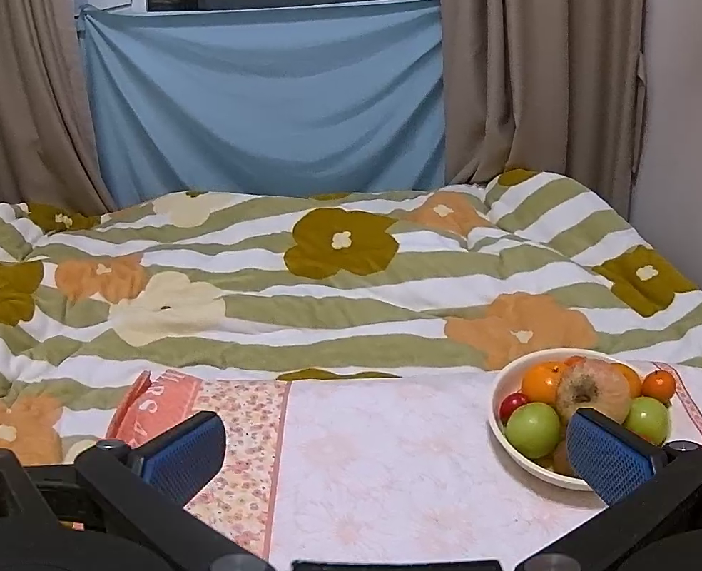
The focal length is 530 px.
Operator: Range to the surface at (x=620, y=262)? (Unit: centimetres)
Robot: That's 111.4 cm.
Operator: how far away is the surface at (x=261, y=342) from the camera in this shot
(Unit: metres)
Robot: The surface at (x=261, y=342) sits about 0.982 m away.
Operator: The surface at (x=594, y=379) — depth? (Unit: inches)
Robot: Roughly 17.1 in.
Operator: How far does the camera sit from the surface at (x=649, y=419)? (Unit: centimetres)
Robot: Somewhere near 43.6 cm.
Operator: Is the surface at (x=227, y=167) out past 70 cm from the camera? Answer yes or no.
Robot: Yes
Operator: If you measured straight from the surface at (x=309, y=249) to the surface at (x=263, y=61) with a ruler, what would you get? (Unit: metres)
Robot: Straight line: 0.720 m.
